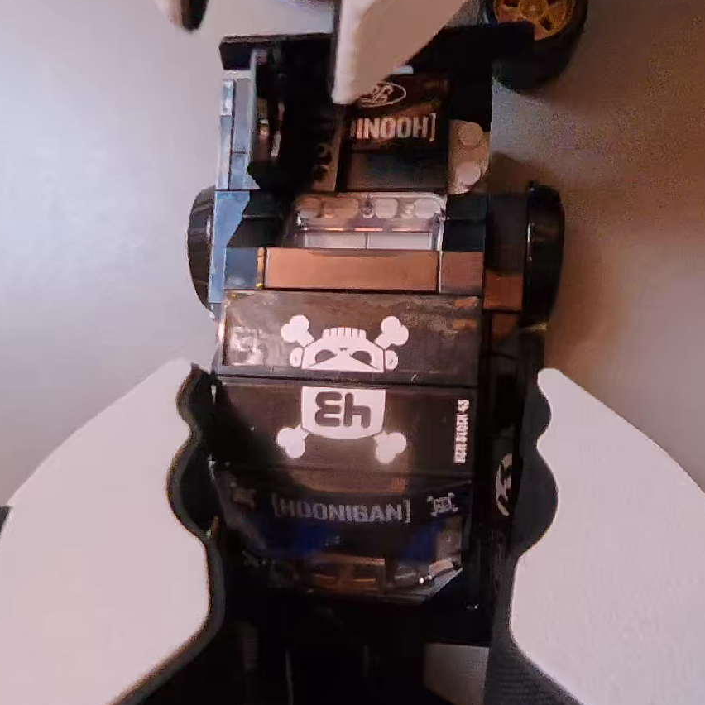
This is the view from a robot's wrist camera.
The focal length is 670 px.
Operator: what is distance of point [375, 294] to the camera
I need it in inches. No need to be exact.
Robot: 5
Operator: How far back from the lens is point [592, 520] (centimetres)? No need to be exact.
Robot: 9
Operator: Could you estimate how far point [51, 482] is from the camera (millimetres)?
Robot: 92
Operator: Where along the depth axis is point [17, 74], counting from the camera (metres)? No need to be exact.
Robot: 0.19
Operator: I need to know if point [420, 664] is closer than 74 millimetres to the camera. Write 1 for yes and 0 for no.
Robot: 0
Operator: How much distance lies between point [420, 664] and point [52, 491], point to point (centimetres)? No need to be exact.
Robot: 7
